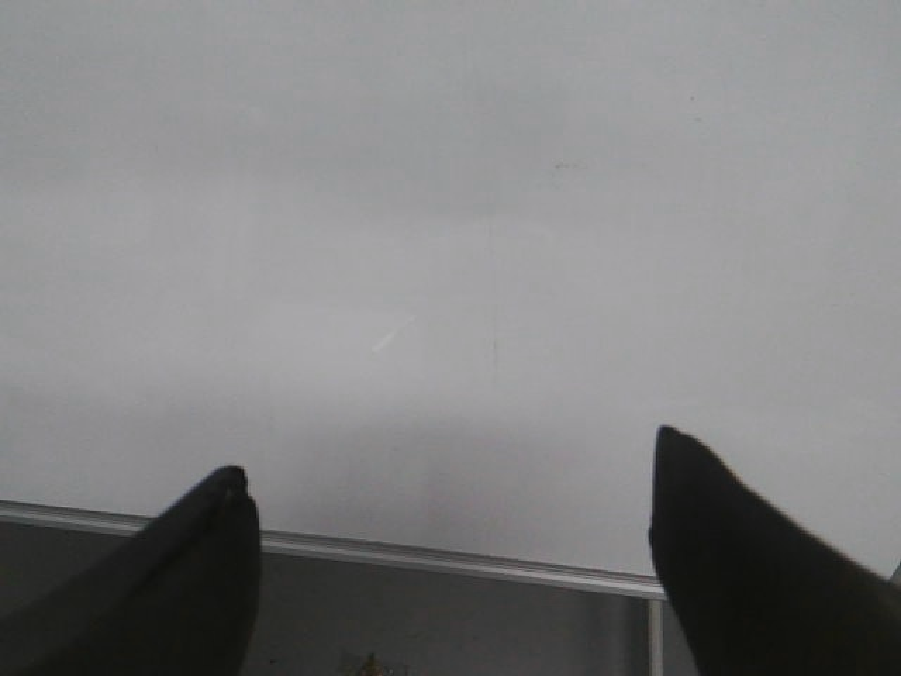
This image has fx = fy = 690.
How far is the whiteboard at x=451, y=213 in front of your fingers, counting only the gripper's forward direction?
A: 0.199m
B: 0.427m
A: 0.199m

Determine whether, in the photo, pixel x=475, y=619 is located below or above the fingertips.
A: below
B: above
A: below

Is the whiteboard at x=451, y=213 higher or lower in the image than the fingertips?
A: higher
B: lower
A: higher

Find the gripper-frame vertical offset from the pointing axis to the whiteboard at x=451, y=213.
Up by 0.010m

